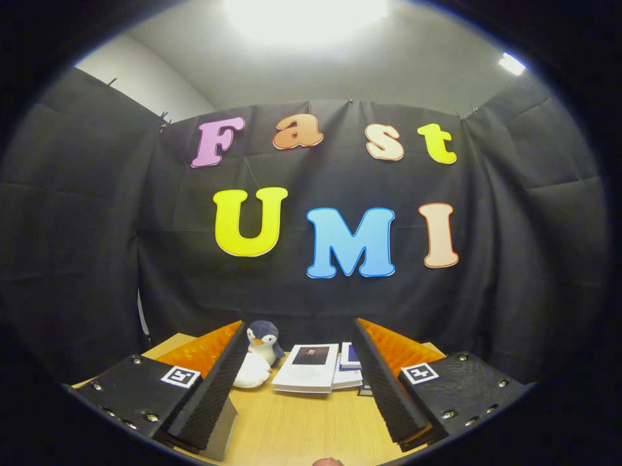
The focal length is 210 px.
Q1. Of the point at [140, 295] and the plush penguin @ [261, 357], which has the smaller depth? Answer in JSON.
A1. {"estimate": "plush penguin @ [261, 357]"}

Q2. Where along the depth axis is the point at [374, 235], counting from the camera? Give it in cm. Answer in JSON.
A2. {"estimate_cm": 83}

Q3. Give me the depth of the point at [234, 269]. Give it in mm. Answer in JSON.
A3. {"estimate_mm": 853}

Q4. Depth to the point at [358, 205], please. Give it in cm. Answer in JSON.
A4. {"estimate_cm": 85}

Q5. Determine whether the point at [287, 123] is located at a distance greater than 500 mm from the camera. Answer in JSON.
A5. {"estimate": true}

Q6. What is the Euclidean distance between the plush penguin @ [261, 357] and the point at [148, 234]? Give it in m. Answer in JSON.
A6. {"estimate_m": 0.91}

